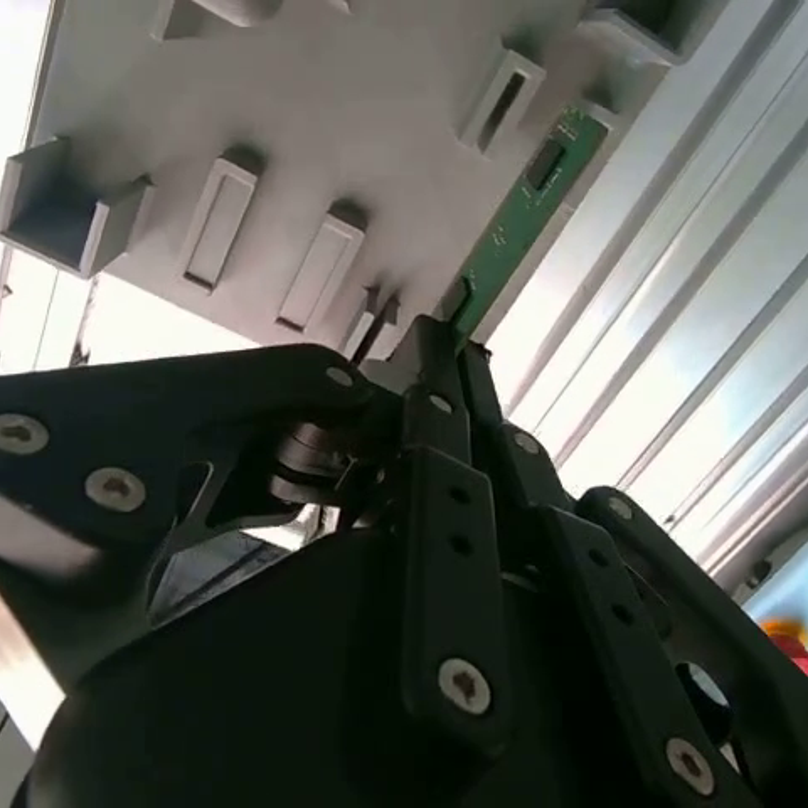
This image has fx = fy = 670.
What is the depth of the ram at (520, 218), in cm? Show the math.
Real size ≈ 5.6 cm
Edges: (450, 321), (589, 118)
Size in the image = sqrt((589 - 450)^2 + (321 - 118)^2) = 246 px
Depth = focal length * real size / size in the image = 670 * 5.6 / 246 = 15.3 cm
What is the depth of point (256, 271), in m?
0.291
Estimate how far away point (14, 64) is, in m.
0.259
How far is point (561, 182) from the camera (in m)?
0.152
